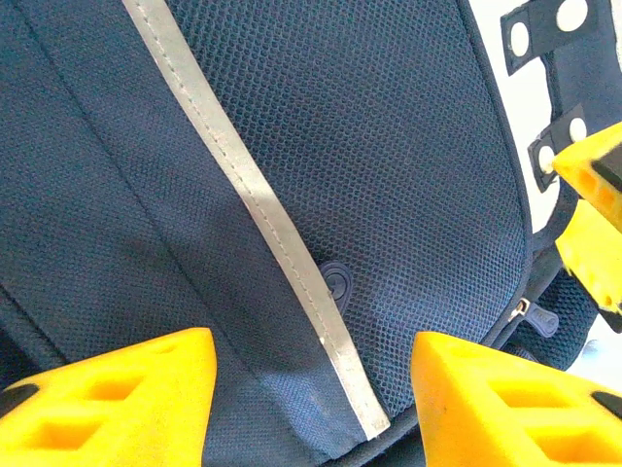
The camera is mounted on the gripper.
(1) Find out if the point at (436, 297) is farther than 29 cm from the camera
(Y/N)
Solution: N
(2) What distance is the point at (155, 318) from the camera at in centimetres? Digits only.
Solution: 9.7
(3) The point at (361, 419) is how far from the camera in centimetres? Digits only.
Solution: 12.4
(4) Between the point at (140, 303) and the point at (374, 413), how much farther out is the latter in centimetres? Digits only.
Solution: 3.1
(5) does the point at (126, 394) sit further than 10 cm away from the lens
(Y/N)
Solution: N
